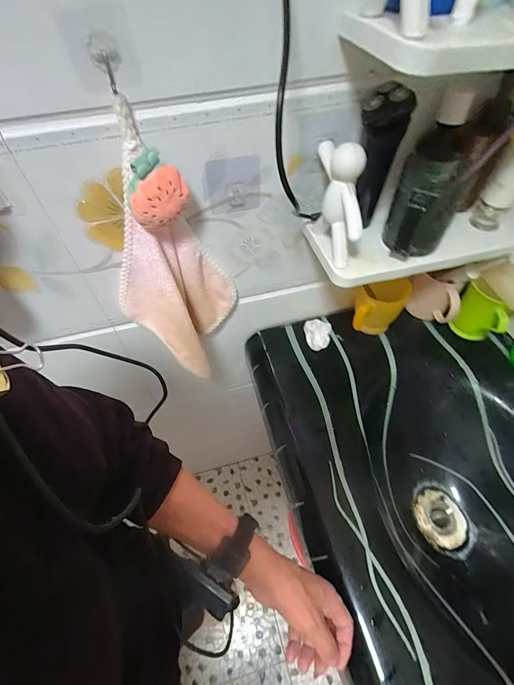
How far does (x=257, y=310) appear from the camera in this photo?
2.058ft

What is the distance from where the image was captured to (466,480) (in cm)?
58.9

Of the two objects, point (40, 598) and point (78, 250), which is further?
point (78, 250)

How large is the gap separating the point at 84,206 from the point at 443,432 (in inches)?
26.61

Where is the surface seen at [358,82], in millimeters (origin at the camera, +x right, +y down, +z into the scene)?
(109, -278, 370)

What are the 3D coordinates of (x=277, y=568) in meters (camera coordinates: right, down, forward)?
(0.023, 0.252, 0.366)

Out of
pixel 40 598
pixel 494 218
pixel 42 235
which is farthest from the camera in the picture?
pixel 494 218

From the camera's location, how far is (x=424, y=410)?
63.3cm

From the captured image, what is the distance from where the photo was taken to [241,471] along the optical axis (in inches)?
49.88

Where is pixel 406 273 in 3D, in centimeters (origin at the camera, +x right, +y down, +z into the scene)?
(19.4, -9.0, 44.1)

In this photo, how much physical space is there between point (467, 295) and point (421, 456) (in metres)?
0.305

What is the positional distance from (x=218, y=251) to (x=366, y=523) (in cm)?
48.4

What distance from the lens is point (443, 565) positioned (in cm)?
52.9

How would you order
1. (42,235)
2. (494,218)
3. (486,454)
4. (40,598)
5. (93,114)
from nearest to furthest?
(40,598) → (93,114) → (42,235) → (494,218) → (486,454)

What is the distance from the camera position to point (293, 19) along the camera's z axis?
31.8 centimetres

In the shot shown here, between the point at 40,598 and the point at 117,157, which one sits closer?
the point at 40,598

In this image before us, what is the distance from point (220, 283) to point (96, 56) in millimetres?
290

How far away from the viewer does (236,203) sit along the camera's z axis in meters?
0.447

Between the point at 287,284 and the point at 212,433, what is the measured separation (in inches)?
22.49

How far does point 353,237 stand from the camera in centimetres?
38.9

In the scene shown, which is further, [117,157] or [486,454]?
[486,454]

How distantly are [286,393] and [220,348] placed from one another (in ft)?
0.609

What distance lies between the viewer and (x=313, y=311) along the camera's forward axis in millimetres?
663
